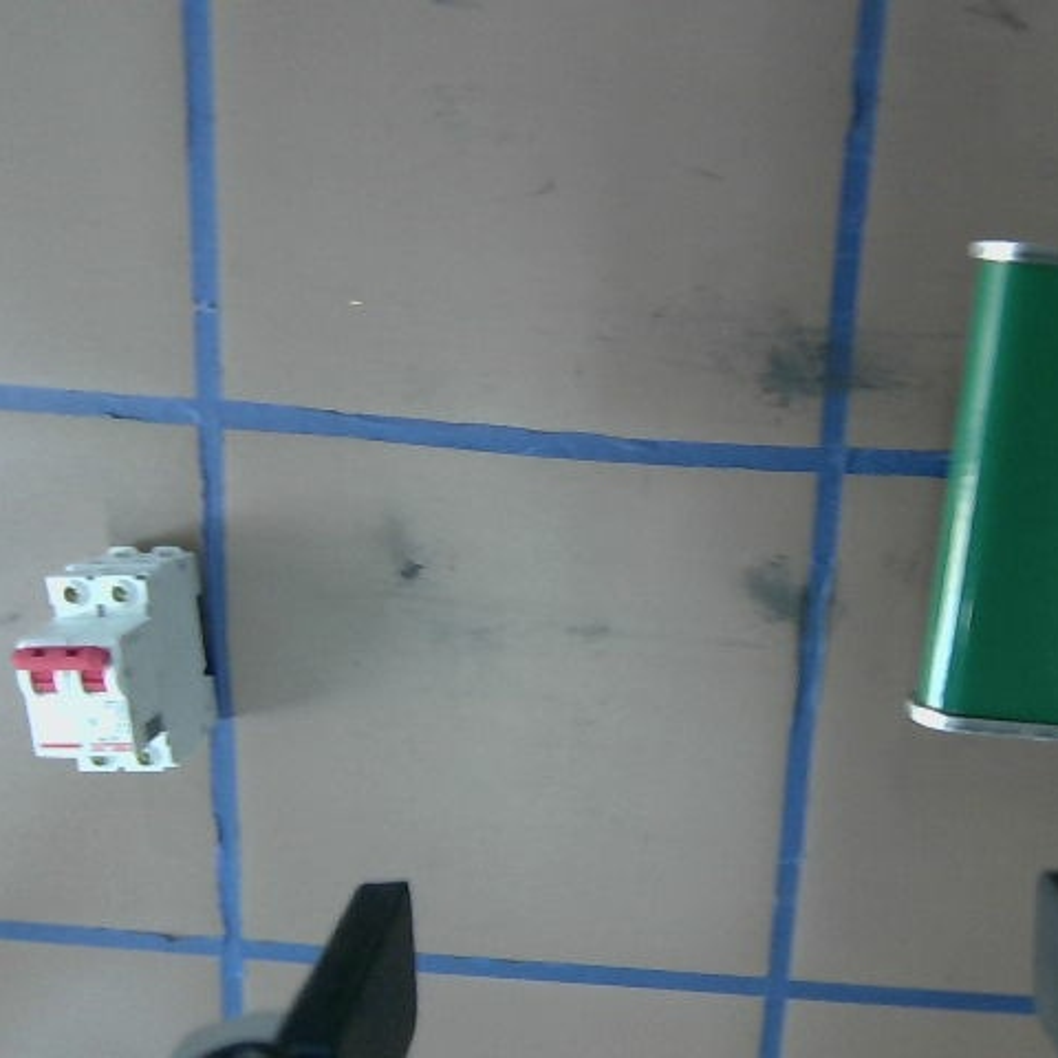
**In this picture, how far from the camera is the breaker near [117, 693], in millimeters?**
Roughly 354 mm

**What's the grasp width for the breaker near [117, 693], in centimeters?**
Roughly 6.9 cm

